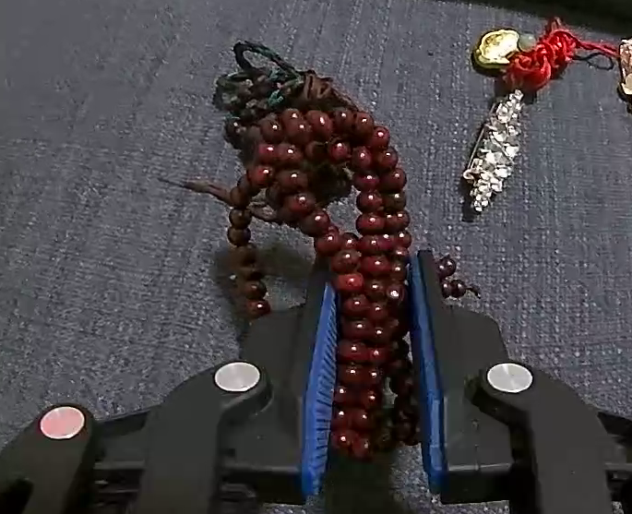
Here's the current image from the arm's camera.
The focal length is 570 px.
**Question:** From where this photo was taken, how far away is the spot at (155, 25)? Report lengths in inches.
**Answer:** ~7.2 inches

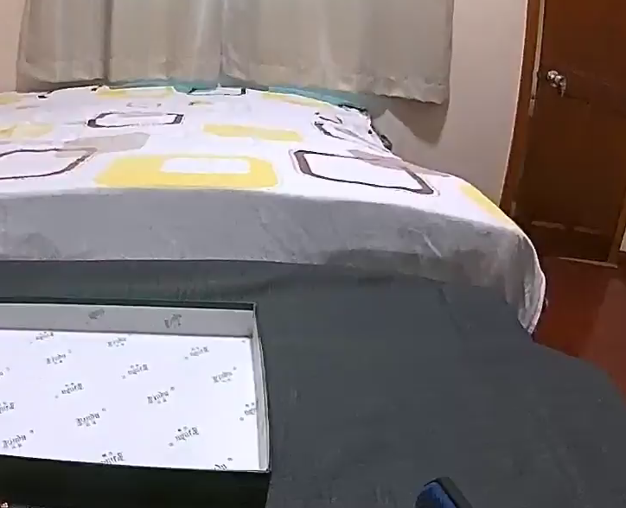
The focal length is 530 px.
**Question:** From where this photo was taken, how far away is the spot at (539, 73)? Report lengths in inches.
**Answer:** ~81.7 inches

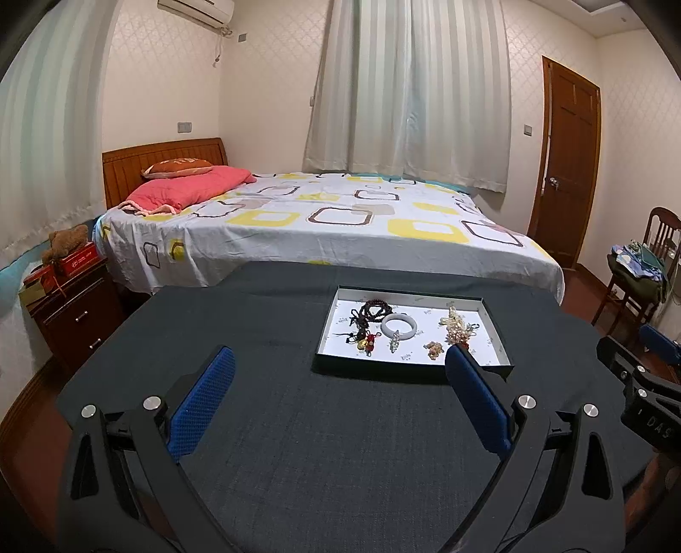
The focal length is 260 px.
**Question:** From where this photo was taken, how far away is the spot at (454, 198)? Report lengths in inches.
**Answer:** ~58.4 inches

